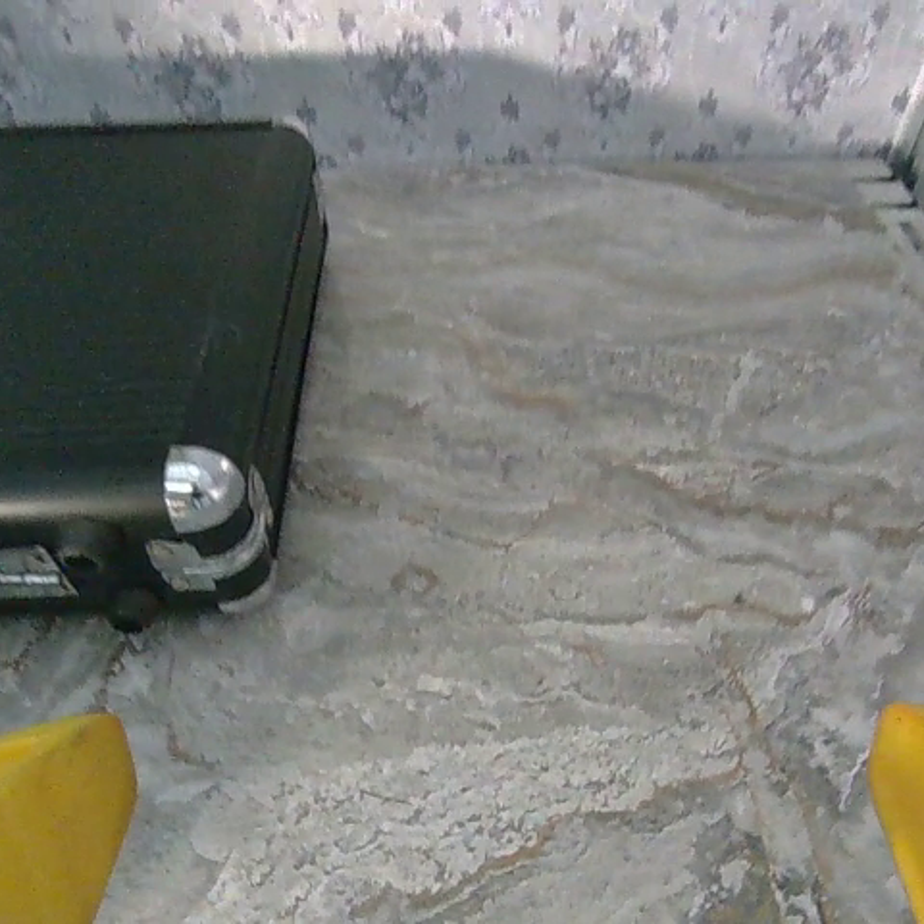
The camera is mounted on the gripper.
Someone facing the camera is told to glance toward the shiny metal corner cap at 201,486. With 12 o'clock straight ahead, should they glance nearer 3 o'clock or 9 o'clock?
3 o'clock
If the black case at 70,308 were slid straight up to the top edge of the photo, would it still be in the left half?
Yes
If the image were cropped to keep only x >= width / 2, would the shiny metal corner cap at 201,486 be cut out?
Yes
